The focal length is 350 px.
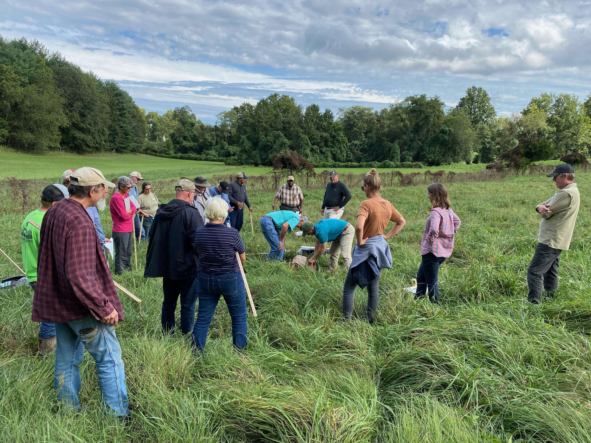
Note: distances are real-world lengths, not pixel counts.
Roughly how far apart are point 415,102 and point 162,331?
6118 cm

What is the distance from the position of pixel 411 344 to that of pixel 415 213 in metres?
9.37

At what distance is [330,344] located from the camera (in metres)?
3.40

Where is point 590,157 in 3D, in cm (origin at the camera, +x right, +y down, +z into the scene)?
(4522, -977, 5300)

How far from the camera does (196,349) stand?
3.30 meters

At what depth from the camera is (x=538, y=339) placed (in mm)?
3123

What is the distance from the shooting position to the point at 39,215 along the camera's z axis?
11.1 ft

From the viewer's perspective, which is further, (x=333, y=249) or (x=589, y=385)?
(x=333, y=249)

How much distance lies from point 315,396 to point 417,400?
76cm

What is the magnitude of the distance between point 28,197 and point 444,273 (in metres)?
14.0

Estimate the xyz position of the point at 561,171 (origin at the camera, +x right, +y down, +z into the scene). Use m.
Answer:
(3.28, -0.62, 4.26)

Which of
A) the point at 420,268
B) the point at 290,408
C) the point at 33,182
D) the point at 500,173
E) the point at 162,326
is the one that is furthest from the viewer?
the point at 500,173

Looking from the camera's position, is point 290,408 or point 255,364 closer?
point 290,408

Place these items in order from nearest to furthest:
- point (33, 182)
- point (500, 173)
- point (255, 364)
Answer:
point (255, 364) < point (33, 182) < point (500, 173)

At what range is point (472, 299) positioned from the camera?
4410 mm

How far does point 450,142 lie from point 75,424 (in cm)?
5812

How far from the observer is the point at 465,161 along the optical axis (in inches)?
2157

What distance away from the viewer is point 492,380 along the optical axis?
2621mm

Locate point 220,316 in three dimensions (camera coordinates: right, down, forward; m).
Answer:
(-0.92, 1.16, 4.24)

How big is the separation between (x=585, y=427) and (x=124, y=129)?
73.2m

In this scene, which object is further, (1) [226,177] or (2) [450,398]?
(1) [226,177]

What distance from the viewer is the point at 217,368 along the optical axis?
2918mm

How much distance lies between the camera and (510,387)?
2566mm
